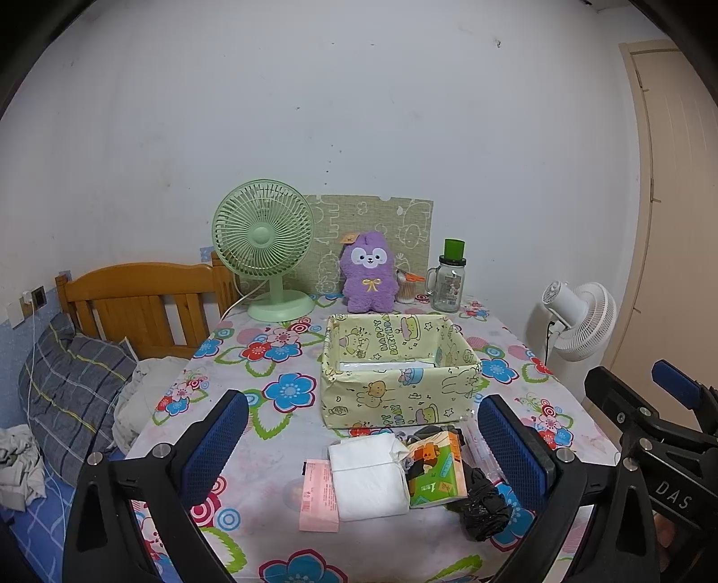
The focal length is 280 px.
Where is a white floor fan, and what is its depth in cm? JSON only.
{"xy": [578, 319], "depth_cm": 69.9}
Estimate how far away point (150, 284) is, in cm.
70.2
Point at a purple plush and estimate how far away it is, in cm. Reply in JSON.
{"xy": [368, 278], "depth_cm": 67.2}
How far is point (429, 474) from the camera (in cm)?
23.0
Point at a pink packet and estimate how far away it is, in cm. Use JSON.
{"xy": [318, 495], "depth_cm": 24.2}
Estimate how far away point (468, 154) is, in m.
0.669
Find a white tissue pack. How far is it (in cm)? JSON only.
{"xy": [368, 480], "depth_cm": 23.6}
